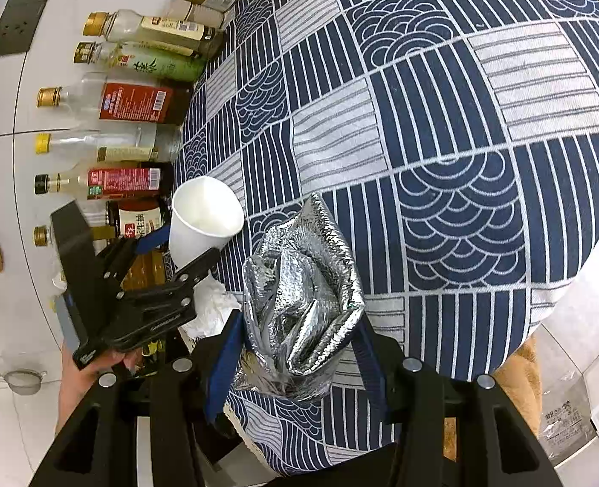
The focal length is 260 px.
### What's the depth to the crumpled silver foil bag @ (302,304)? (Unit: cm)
9.6 centimetres

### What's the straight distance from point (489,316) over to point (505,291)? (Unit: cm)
1.7 centimetres

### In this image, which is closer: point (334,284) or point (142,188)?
point (334,284)

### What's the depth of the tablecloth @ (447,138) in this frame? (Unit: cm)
12.1 centimetres

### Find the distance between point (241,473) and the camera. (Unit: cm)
36.7 centimetres

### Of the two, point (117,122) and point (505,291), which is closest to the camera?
point (505,291)

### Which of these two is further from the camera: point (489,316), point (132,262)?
point (132,262)

